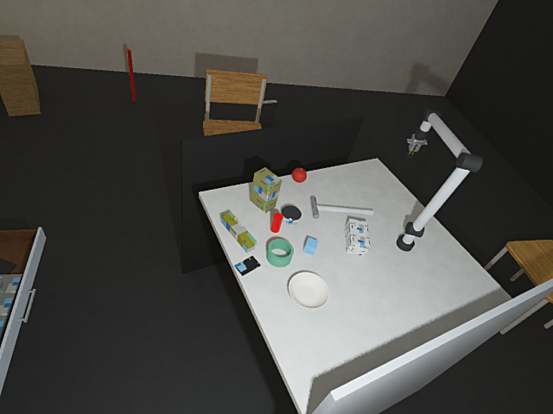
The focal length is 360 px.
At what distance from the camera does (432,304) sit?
135.3cm

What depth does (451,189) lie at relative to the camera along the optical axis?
1.242 meters

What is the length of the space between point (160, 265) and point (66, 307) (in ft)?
1.799

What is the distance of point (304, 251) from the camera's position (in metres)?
1.414

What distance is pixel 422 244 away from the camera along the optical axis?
1565 millimetres

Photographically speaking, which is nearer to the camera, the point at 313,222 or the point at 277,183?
the point at 277,183

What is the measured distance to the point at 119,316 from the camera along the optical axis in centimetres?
203.5

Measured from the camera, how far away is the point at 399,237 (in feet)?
4.990

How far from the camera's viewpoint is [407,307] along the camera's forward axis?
52.17 inches

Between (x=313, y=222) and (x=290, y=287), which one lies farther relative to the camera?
(x=313, y=222)

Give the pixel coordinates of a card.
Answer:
(247, 266)

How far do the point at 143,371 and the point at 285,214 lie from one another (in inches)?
45.05

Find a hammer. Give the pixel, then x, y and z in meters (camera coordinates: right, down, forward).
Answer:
[336,210], at (0.262, 0.013, 1.588)

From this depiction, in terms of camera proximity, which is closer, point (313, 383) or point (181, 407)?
point (313, 383)

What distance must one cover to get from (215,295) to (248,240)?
3.309 feet

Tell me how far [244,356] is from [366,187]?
1134 mm

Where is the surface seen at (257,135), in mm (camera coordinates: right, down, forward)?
(-93, -342, 1745)

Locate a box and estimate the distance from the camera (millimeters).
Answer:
[238,232], 1375 millimeters

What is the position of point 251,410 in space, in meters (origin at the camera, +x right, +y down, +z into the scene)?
(-0.128, 1.022, 1.828)

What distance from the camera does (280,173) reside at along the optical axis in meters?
2.023
